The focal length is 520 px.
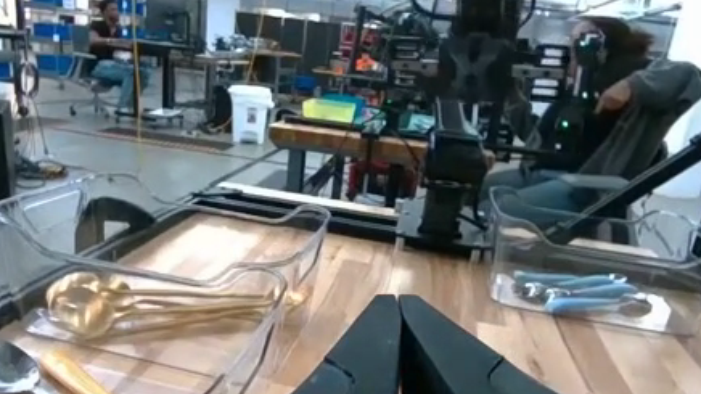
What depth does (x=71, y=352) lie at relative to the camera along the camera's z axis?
0.409m

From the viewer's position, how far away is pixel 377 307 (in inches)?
3.78

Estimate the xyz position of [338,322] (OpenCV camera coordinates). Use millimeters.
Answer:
(-12, 125, 512)

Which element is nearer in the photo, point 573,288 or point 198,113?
point 573,288

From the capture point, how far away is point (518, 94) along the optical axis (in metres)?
0.548

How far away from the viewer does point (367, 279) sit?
2.042ft

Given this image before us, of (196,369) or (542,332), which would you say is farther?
(542,332)

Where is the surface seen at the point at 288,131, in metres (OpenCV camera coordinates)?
(-0.211, -0.222, 1.796)

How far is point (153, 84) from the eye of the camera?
18.126 feet

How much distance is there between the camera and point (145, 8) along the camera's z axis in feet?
17.177

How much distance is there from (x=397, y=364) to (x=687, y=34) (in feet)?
18.248

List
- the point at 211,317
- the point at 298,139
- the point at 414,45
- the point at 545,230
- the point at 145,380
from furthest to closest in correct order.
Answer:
the point at 298,139 > the point at 545,230 > the point at 414,45 > the point at 211,317 > the point at 145,380

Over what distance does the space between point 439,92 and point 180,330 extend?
0.341m

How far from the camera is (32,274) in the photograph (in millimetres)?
417

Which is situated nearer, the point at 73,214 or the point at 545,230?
the point at 73,214

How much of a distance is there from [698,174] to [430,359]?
2.501ft

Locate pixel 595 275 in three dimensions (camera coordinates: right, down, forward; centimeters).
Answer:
(28.4, 9.2, 59.5)

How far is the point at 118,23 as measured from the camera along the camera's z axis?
208.82 inches

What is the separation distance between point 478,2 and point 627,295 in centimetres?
36.5

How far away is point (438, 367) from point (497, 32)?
525 millimetres

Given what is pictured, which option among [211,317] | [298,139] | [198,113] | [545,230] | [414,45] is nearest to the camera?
[211,317]

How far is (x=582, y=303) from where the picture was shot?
588 millimetres

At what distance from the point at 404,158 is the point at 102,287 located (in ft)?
4.599
